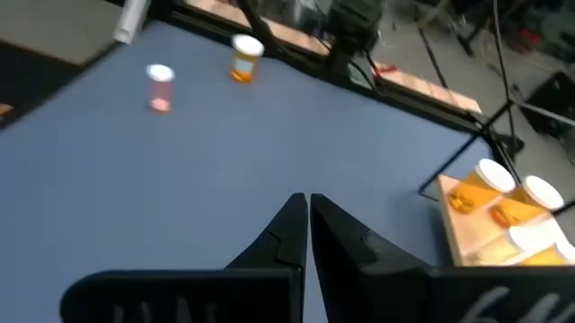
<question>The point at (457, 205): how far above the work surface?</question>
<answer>Its height is 0.050 meters.</answer>
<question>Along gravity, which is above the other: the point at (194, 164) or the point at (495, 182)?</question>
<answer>It's the point at (495, 182).</answer>
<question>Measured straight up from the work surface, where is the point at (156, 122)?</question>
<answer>Its height is 0.000 meters.</answer>
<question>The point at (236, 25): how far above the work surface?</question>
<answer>Its height is 0.020 meters.</answer>
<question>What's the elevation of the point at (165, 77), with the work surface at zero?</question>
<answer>It's 0.055 meters up.</answer>
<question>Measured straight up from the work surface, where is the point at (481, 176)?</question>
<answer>Its height is 0.101 meters.</answer>
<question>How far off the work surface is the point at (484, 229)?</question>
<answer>It's 0.043 meters up.</answer>
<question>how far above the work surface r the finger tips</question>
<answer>The tips are 0.201 meters up.</answer>
